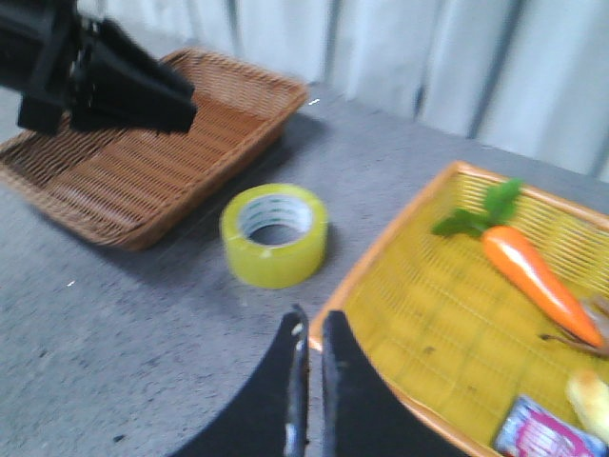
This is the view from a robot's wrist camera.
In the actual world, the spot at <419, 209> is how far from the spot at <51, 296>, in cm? That's roughly 38.6 cm.
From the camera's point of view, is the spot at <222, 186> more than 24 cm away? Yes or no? yes
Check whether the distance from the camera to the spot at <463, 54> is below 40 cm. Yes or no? no
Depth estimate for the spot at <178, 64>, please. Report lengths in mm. 697 mm, roughly.
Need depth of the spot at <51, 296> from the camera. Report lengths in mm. That's 479 mm.
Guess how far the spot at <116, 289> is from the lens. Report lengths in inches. Roughly 19.1 in.
